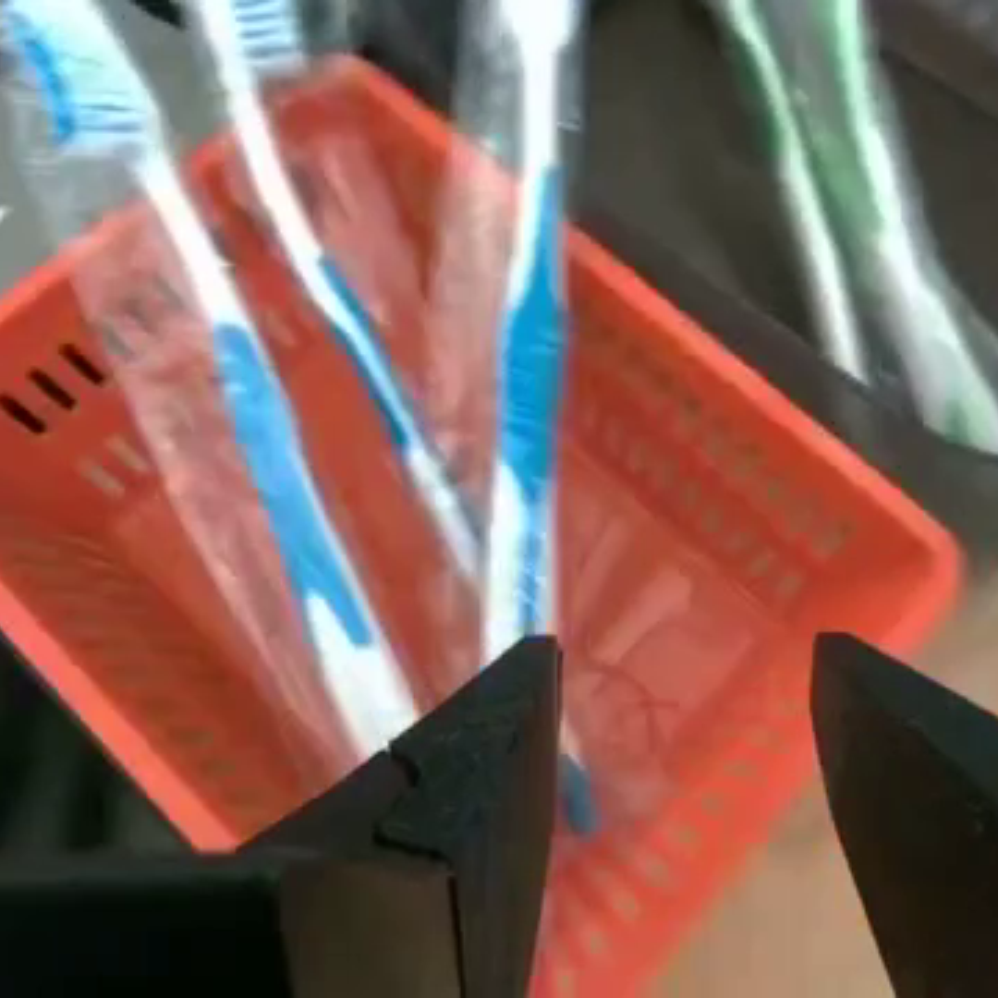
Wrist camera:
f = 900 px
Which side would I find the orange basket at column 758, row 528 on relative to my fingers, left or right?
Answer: Right
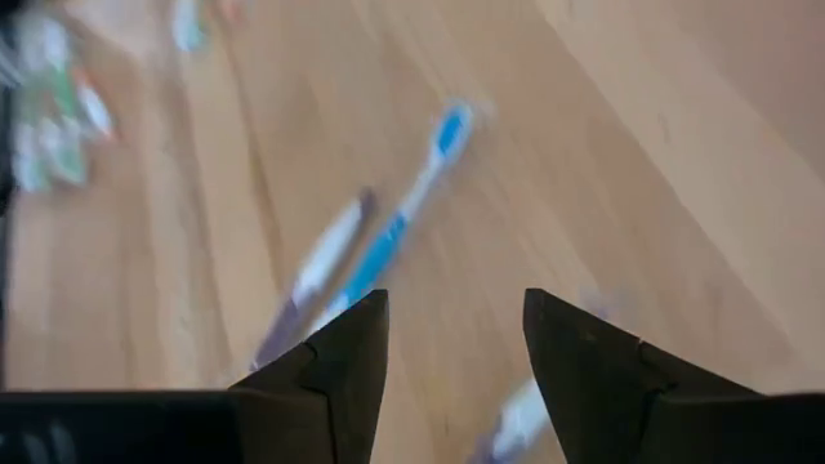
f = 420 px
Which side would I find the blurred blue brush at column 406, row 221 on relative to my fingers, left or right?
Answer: Left
